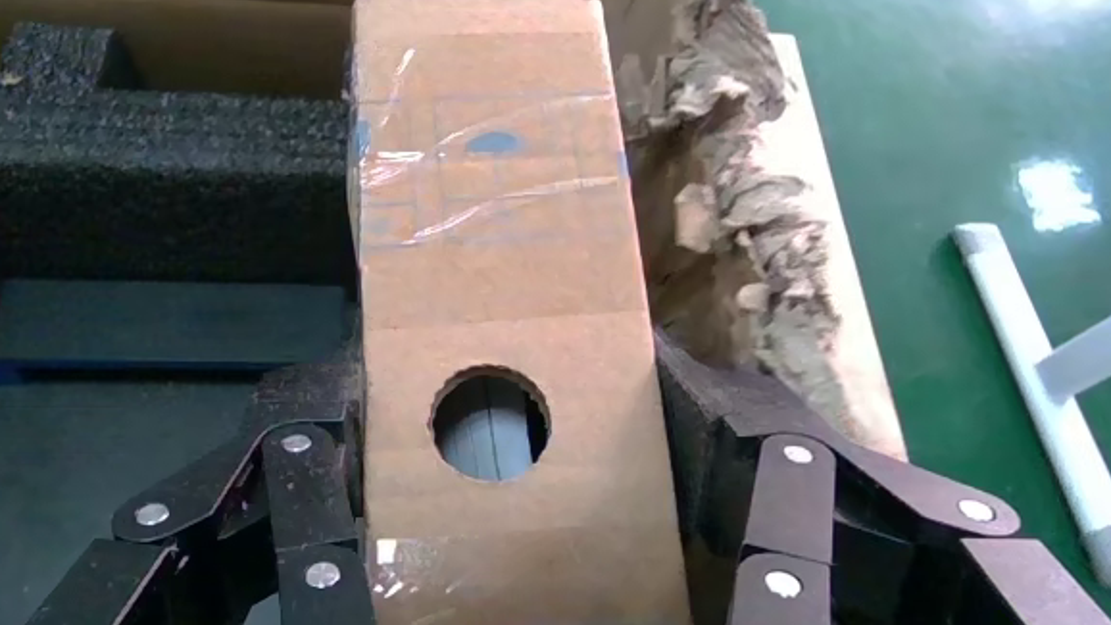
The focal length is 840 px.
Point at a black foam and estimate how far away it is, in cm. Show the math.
Position in the image: (37, 177)
Edge pixels: (46, 28), (95, 277)
Apparent span = √((95 − 46)² + (277 − 28)²) = 254 px
True span ≈ 10.3 cm
Distance = focal length × true span ÷ apparent span = 840 × 10.3 ÷ 254 = 34.1 cm
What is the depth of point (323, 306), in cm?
37.5
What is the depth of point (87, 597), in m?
0.089
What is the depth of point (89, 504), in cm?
34.7
